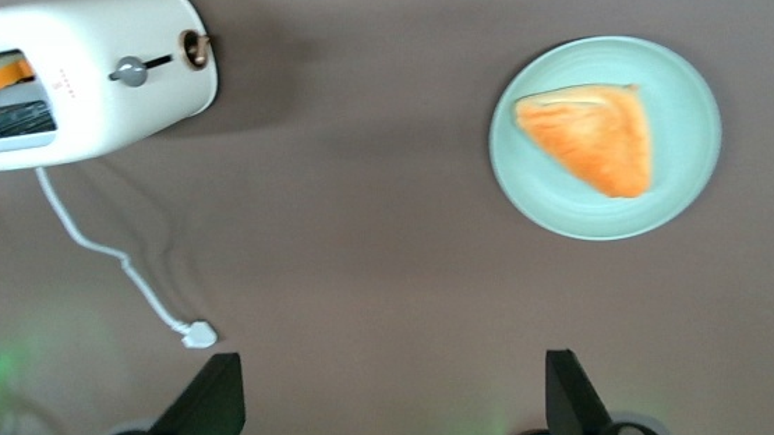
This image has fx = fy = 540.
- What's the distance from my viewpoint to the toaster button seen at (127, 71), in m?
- Around 0.414 m.
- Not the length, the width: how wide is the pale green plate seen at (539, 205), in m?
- Maybe 0.208 m.
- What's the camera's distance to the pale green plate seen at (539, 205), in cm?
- I'd estimate 53.5 cm.
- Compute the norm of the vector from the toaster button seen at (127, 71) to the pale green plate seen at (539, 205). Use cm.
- ~38.1 cm
